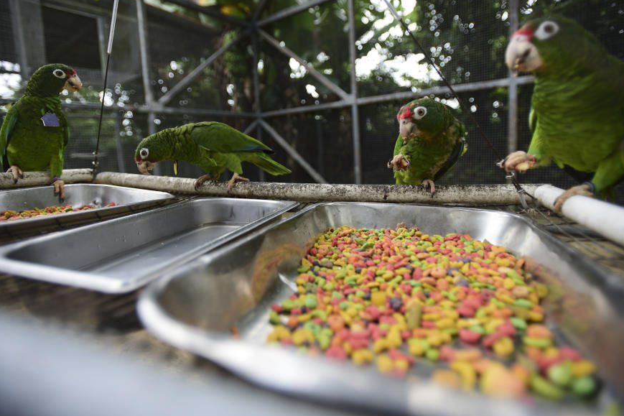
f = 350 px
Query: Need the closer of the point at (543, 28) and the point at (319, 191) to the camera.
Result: The point at (543, 28).
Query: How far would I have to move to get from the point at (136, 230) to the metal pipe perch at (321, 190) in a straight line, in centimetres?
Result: 31.2 cm.
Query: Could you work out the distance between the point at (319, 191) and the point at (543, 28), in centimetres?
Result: 40.9 cm.
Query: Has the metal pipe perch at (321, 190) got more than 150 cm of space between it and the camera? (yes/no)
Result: No.
